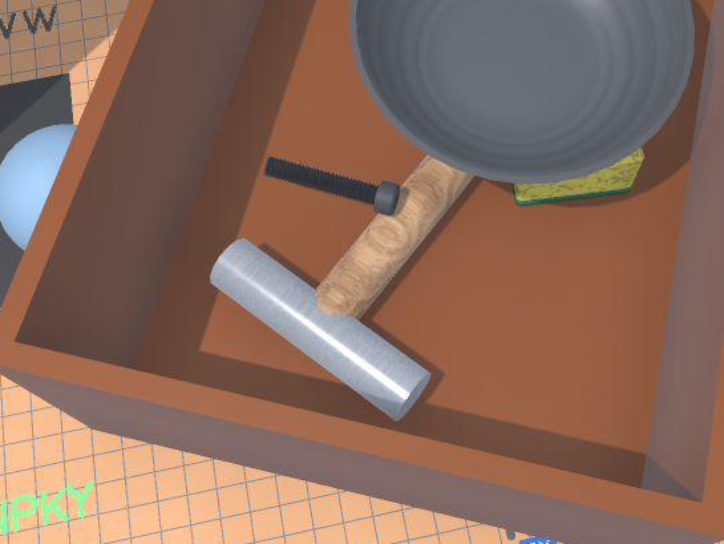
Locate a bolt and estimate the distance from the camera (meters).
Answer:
(335,184), 0.449 meters

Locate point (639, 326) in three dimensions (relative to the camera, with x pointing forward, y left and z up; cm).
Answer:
(45.1, -13.2, -2.6)

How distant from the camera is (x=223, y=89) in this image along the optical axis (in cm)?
49.9

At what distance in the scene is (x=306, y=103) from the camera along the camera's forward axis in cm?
50.7

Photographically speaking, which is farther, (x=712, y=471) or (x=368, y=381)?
(x=368, y=381)

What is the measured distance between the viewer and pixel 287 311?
439mm

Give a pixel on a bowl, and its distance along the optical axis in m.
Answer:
(522, 39), 0.457 m

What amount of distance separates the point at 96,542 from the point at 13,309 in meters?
0.14

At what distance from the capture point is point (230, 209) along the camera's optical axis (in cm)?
48.8

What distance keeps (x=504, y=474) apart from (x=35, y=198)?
0.24 meters

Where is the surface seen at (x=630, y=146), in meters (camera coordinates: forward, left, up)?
(0.404, -0.115, 0.054)

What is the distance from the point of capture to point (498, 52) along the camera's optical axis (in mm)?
455

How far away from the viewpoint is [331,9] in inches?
20.71

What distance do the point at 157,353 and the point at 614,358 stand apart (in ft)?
0.71

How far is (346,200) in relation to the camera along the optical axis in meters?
0.48

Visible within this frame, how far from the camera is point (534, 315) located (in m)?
0.46

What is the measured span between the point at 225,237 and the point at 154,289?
0.141 feet
